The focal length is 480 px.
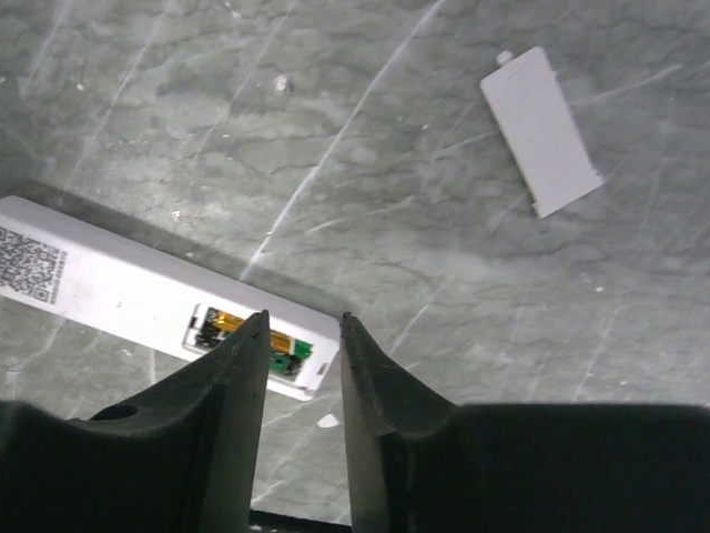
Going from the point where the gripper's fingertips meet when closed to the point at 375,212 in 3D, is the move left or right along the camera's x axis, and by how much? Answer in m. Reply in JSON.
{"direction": "right", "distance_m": 0.024}

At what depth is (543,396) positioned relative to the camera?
243 mm

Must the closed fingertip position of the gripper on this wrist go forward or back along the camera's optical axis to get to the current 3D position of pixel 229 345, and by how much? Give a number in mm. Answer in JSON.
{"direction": "back", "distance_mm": 37}

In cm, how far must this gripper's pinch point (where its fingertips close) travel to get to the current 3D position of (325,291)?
6.4

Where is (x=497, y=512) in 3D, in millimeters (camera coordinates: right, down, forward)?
(9, 15, 30)

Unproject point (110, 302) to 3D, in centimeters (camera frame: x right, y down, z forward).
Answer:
(-9.7, 1.4, 18.4)

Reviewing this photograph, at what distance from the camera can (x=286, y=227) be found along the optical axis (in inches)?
7.80

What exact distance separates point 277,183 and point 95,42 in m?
0.082

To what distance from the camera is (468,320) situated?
0.222 meters

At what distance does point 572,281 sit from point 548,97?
0.081 meters

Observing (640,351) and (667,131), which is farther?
(640,351)

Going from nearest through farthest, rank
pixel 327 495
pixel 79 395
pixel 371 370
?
1. pixel 371 370
2. pixel 79 395
3. pixel 327 495

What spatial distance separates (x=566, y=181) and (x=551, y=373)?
9.6cm

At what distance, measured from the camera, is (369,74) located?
0.577 feet

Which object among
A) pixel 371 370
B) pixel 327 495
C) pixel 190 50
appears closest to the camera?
pixel 371 370

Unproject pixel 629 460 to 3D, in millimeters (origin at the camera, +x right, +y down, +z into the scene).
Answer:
(18, 13, 32)

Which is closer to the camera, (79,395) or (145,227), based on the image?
(145,227)

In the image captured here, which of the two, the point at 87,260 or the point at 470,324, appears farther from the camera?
the point at 470,324

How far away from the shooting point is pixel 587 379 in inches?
9.45

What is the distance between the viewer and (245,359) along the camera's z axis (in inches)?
4.12

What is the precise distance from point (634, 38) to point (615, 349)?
0.441 ft

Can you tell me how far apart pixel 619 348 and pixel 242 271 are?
0.178 m

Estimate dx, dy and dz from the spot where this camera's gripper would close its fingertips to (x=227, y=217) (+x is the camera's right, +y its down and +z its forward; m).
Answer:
(-0.036, -0.038, 0.046)

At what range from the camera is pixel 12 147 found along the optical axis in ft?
0.582

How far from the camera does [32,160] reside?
18.0cm

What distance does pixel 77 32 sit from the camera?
6.41 inches

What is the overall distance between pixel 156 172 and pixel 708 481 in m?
0.190
